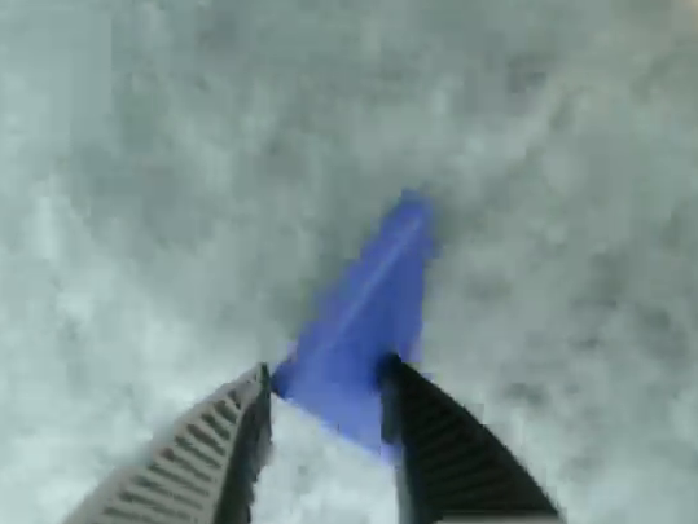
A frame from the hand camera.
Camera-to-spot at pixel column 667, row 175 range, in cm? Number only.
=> 11.3
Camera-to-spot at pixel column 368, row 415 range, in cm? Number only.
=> 12.2
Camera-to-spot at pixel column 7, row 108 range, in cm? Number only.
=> 9.4
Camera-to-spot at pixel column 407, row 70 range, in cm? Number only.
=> 10.0
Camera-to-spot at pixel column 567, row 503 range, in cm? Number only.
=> 15.6
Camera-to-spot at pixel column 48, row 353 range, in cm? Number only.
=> 11.4
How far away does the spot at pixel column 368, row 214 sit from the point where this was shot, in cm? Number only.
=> 11.0
